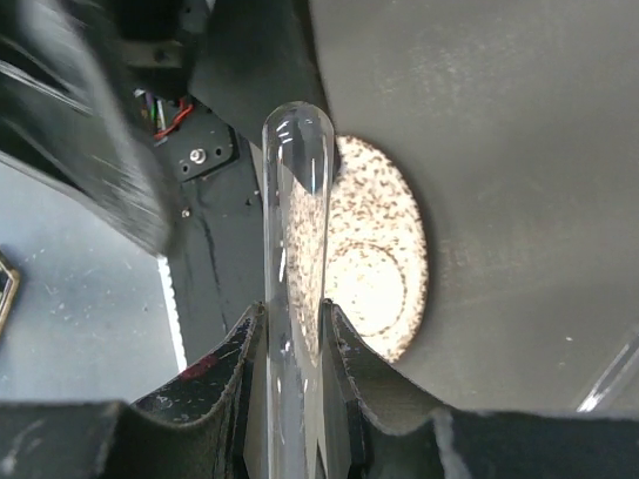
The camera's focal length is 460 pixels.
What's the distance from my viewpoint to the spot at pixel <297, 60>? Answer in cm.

15.4 cm.

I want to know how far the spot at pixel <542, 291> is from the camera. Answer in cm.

28.5 cm.

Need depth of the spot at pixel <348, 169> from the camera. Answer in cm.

34.3 cm.

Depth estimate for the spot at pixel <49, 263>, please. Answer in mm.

521 mm.

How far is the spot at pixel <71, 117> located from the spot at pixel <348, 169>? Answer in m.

0.250 m.

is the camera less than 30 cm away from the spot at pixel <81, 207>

Nope.

